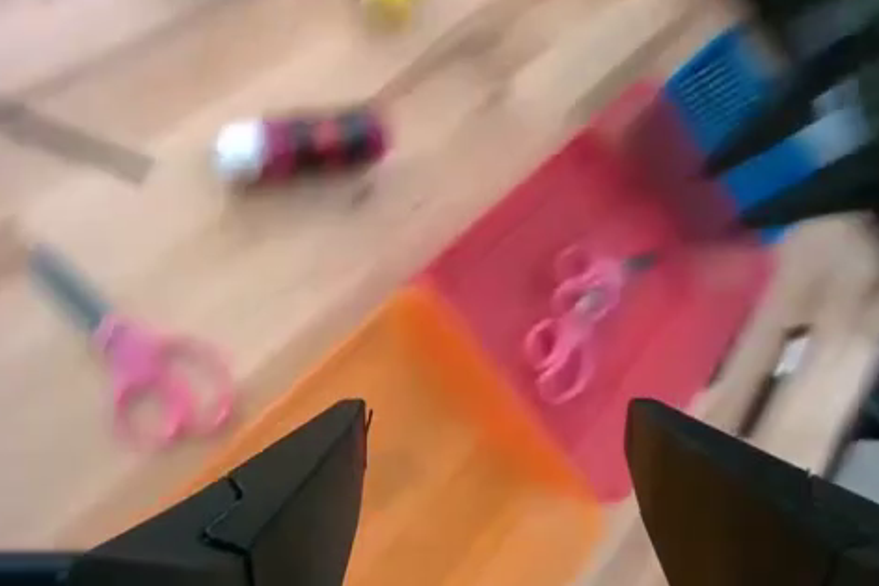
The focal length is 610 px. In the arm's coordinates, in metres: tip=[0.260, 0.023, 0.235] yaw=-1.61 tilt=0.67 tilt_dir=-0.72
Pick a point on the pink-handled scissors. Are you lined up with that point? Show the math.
Pink-handled scissors: pixel (593, 274)
Going straight down, the gripper lands at: (261, 414)
Error right in the image: about 0.239 m
Error up in the image: about 0.104 m
Image right, in the arm's axes = (cos(yaw), sin(yaw)) = (cos(-1.61), sin(-1.61)) = (-0.039, -0.999)
Image up, in the arm's axes = (-sin(yaw), cos(yaw)) = (0.999, -0.039)
Move = error right * image right + error up * image up = 0.239 * (-0.039, -0.999) + 0.104 * (0.999, -0.039) = (0.095, -0.243) m
Target = tip + move = (0.260, 0.023) + (0.095, -0.243) = (0.355, -0.220) m
Length of the move = sqrt(0.095^2 + (-0.243)^2) = 0.261 m
Lined up (within 0.02 m)? 0.261 >= 0.02, so no
